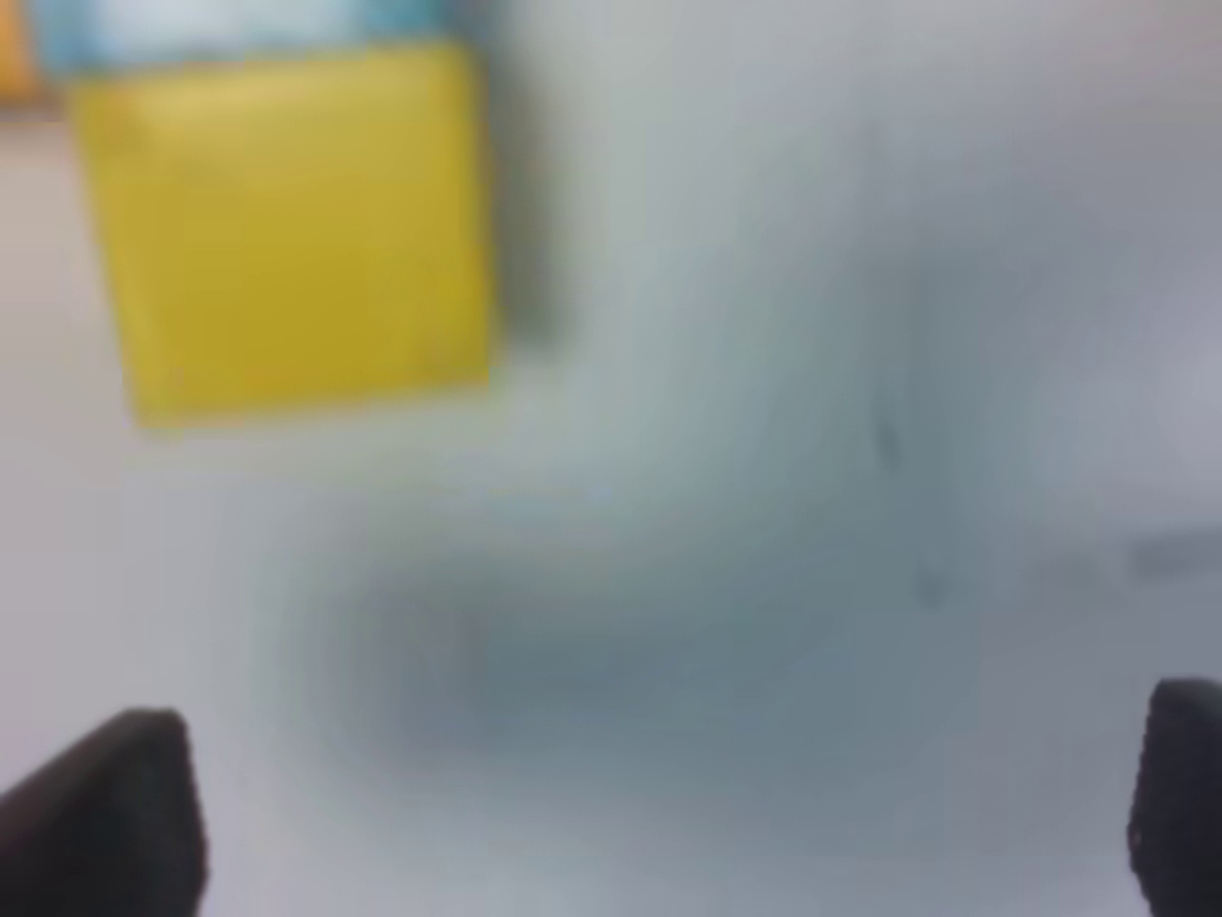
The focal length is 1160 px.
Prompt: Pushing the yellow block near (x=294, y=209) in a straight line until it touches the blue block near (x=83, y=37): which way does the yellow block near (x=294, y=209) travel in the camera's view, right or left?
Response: left

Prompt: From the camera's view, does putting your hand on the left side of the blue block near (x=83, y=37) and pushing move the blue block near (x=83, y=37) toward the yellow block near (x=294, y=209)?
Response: yes

